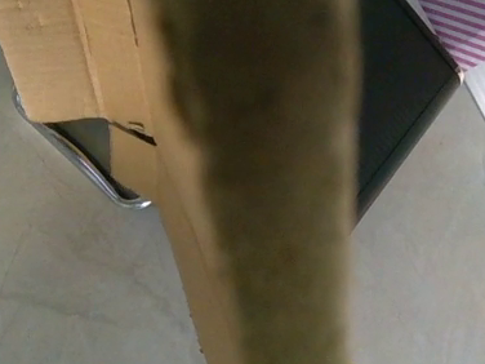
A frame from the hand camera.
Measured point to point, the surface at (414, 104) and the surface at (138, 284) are 21.8 cm apart.
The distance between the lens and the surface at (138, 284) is 31.8 cm.
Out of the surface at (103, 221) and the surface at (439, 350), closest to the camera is the surface at (103, 221).
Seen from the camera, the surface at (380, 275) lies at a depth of 38.1 cm.
